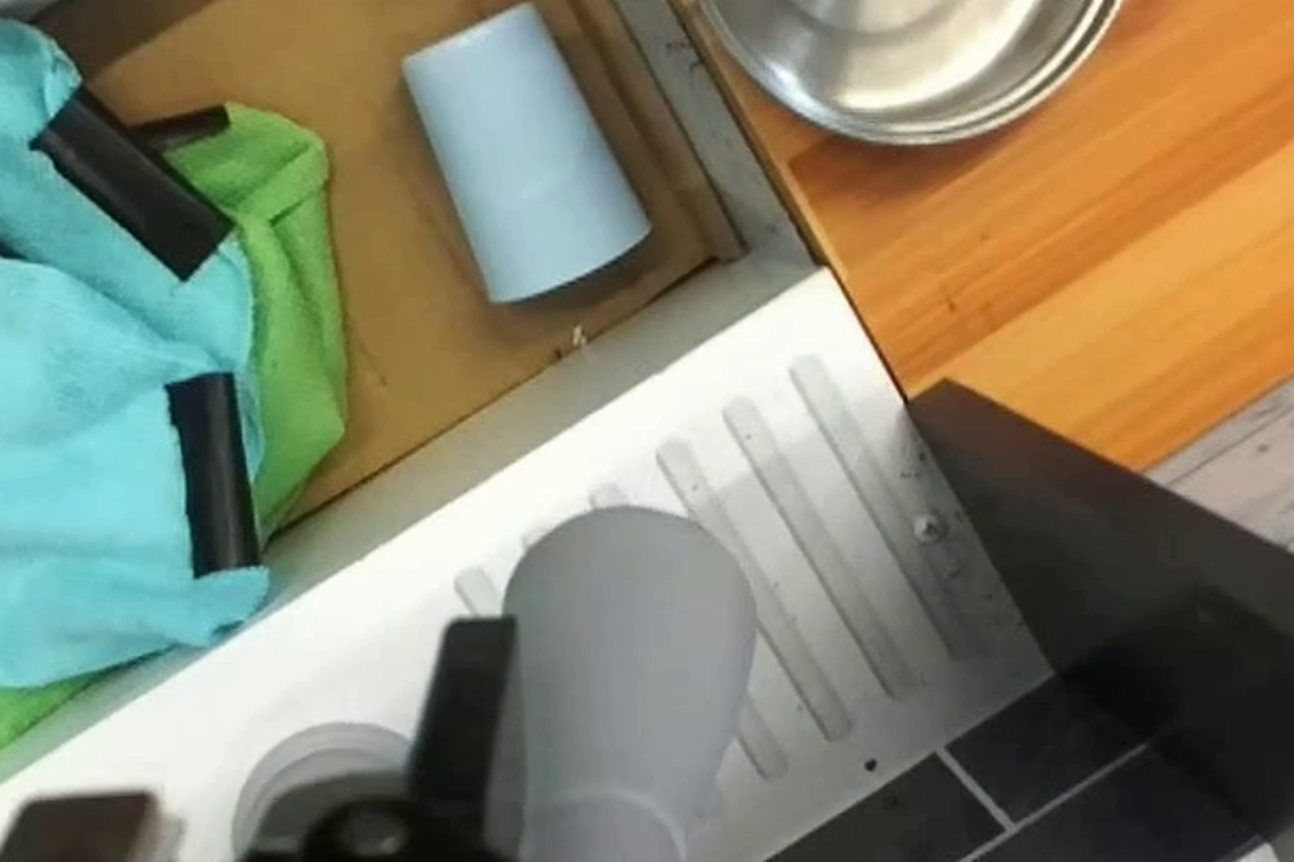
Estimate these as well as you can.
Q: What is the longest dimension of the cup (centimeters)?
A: 6.6 centimeters
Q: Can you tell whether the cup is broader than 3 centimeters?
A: yep
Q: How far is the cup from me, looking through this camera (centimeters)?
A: 39.1 centimeters
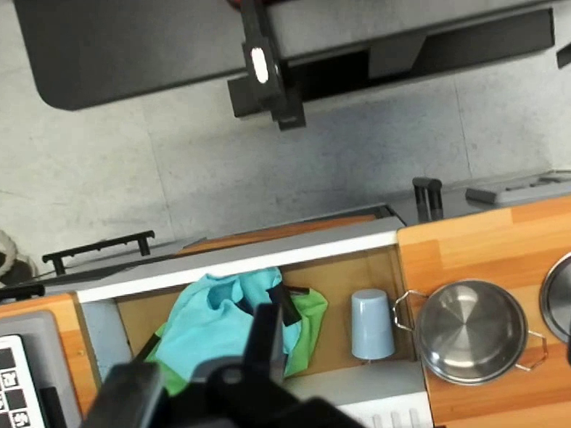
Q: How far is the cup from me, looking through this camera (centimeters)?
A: 56.4 centimeters
